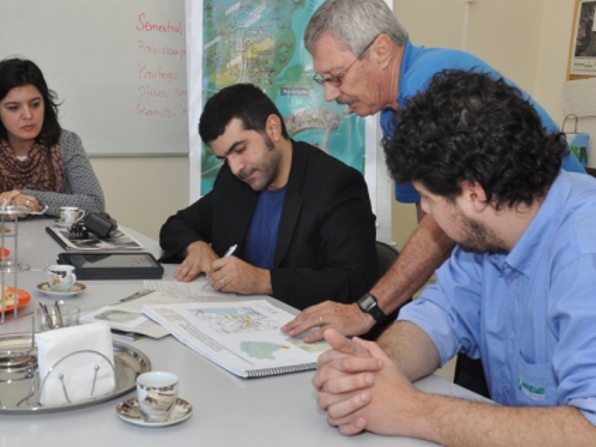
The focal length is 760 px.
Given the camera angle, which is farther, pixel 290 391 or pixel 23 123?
pixel 23 123

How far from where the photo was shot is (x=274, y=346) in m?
1.47

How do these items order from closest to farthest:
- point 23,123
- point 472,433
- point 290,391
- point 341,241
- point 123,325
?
point 472,433, point 290,391, point 123,325, point 341,241, point 23,123

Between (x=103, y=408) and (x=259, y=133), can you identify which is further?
(x=259, y=133)

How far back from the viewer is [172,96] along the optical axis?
154 inches

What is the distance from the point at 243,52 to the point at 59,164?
1.03 meters

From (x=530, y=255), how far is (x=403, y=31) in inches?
42.0

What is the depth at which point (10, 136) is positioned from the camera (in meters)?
3.05

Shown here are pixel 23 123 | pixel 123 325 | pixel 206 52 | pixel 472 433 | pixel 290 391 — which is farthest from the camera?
pixel 206 52

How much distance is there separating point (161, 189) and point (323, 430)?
301 cm

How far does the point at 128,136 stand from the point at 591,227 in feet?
10.2

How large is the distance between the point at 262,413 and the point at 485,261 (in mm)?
492

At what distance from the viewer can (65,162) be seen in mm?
3126

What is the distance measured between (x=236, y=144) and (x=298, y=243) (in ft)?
1.12

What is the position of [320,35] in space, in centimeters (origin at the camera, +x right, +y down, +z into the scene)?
(6, -51, 209)

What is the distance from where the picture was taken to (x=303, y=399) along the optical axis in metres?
1.24

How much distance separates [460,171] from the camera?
3.83 ft

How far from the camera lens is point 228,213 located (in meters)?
2.41

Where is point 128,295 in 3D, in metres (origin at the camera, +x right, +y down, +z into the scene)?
(-0.40, 0.17, 1.83)

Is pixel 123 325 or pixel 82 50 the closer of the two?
pixel 123 325

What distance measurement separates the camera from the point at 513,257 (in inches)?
47.7

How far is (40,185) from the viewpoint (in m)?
3.06

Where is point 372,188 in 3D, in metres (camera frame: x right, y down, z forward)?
(0.35, -0.17, 3.59)
